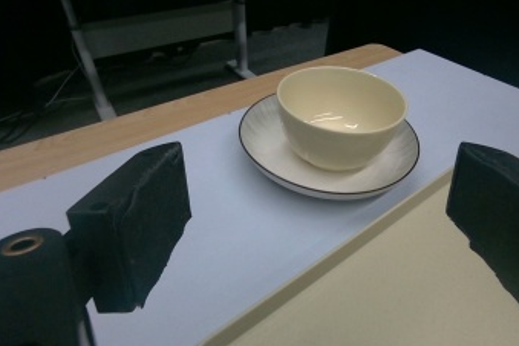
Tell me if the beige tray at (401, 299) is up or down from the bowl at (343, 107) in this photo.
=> Down.
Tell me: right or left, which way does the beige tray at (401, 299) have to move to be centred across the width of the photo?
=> Left.
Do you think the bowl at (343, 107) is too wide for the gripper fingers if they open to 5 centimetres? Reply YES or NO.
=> YES.
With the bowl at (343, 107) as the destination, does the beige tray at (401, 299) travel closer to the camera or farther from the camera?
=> Farther.
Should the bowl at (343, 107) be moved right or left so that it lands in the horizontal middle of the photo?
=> Left.
